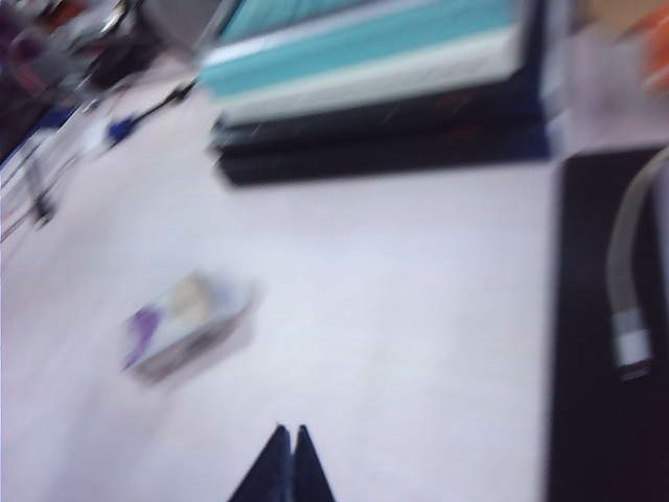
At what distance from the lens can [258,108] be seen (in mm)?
400

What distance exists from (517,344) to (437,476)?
82mm

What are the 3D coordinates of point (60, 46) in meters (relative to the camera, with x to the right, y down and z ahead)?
(-0.441, -0.319, 0.749)

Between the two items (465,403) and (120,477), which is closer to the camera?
(465,403)

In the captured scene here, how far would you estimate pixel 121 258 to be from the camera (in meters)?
0.48

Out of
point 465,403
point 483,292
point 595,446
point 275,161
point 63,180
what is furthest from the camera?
point 63,180

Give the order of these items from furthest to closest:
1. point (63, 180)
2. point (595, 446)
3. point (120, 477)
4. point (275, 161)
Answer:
point (63, 180) > point (275, 161) > point (120, 477) > point (595, 446)

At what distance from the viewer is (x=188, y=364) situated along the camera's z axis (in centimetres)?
35.9

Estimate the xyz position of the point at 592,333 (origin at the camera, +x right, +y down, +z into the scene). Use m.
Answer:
(0.130, 0.043, 0.247)

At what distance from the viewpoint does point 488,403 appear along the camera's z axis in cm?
25.2

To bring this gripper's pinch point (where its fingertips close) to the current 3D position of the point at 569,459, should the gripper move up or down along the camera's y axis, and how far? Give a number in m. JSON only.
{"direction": "down", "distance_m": 0.060}

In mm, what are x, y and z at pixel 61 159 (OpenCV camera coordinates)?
(-404, -130, 690)

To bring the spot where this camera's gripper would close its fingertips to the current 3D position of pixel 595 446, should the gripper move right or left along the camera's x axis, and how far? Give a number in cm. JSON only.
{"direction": "right", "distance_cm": 12.5}

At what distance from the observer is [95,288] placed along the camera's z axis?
472mm

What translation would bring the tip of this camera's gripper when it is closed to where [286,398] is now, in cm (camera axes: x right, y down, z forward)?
(-2.5, 5.9, 21.0)

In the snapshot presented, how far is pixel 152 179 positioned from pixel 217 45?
19.5 centimetres

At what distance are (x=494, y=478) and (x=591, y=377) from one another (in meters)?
0.07

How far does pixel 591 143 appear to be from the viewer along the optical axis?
0.31 meters

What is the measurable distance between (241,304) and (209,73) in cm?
19.6

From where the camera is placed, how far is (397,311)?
1.010ft

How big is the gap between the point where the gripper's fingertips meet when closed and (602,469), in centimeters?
18.2

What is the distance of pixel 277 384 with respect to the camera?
315 mm

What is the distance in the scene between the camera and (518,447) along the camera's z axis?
234mm

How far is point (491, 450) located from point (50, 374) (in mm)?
381

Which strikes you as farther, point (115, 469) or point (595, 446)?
point (115, 469)

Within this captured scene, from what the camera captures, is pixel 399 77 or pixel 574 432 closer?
pixel 574 432

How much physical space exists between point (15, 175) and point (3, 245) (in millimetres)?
131
